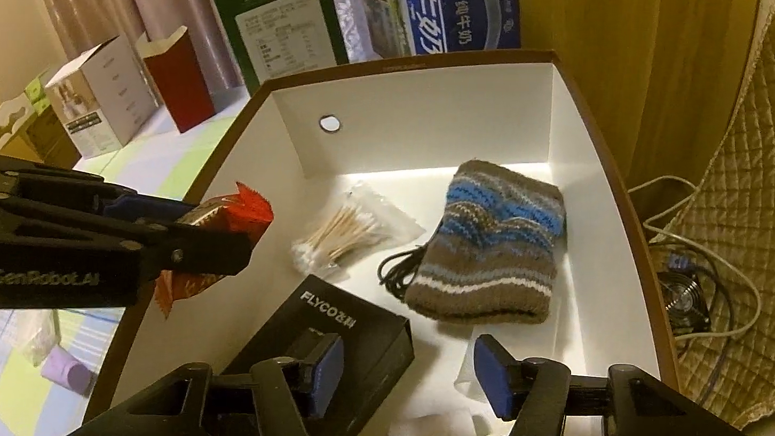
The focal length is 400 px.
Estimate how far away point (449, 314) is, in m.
0.226
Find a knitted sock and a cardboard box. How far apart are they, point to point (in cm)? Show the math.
Knitted sock: pixel (488, 264), depth ≈ 23.9 cm
Cardboard box: pixel (274, 4), depth ≈ 34.9 cm
Difference across the image ≈ 32.8 cm
Depth difference = 34.9 - 23.9 = 11.0 cm
Straight-line distance = √(difference across the image² + depth difference²) = √(32.8² + 11.0²) = 34.6 cm
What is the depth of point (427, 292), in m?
0.235
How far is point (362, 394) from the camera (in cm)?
21.0
